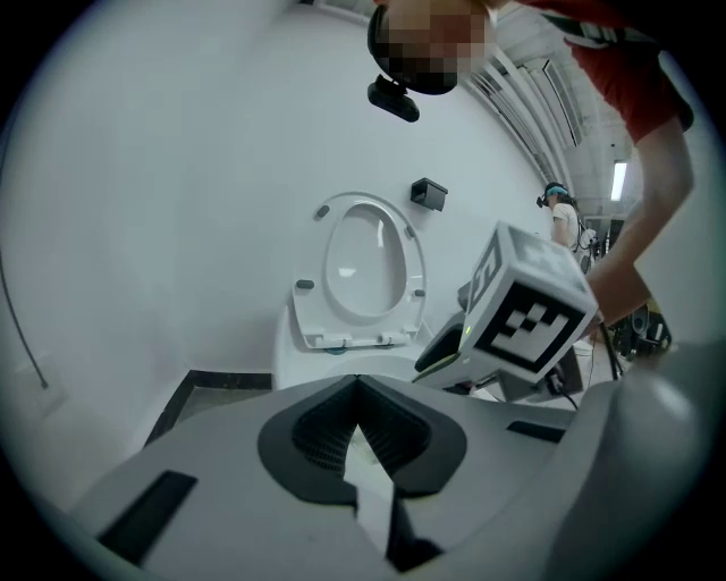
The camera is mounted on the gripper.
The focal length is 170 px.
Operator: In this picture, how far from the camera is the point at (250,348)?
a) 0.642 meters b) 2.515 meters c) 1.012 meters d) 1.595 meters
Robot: a) 0.642 meters
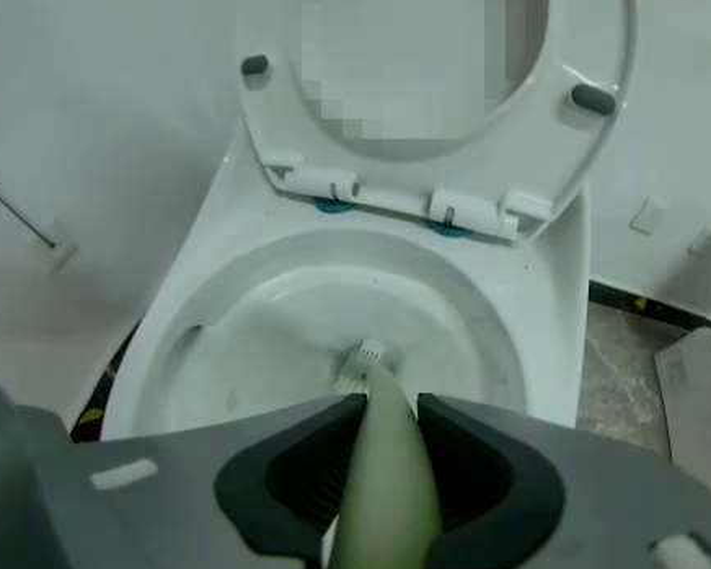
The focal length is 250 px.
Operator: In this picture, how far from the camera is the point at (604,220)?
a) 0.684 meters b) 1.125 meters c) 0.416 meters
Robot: c) 0.416 meters
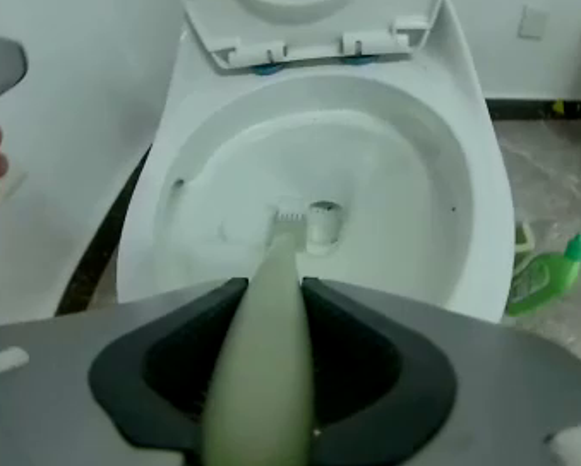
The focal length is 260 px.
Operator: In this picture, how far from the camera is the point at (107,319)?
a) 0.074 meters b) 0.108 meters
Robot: a) 0.074 meters
